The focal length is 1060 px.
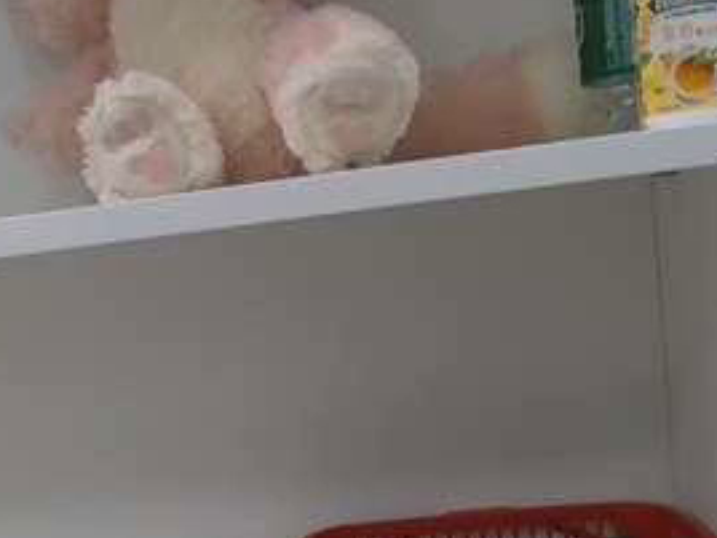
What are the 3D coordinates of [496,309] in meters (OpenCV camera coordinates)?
(0.090, 0.028, 0.718)

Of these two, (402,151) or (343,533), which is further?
(343,533)

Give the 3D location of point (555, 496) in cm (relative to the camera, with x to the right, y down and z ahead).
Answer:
(13.2, 15.5, 72.3)

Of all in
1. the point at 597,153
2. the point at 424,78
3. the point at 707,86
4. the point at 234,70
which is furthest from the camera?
the point at 424,78

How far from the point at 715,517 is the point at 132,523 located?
384 millimetres

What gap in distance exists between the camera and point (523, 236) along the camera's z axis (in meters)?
0.71

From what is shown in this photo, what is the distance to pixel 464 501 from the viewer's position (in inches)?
28.53

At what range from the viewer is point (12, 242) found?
1.584 ft

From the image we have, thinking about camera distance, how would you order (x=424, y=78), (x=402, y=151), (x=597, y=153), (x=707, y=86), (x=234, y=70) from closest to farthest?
1. (x=597, y=153)
2. (x=707, y=86)
3. (x=234, y=70)
4. (x=402, y=151)
5. (x=424, y=78)

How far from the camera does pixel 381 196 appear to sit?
1.574 feet

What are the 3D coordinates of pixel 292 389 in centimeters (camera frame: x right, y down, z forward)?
(-4.6, 8.4, 72.4)

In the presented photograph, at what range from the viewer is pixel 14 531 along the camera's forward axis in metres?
0.73

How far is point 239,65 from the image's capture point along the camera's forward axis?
584 millimetres

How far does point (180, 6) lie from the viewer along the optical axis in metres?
0.60

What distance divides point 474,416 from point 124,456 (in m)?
0.25

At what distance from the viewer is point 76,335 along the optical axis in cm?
72.5

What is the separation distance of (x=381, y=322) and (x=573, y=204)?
0.14m

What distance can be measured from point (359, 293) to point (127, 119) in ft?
0.80

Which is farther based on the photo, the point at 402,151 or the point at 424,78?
the point at 424,78

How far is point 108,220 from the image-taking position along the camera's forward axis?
48.0 cm

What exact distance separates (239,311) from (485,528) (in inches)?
8.75

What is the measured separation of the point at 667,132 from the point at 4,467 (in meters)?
0.51

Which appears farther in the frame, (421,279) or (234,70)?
(421,279)
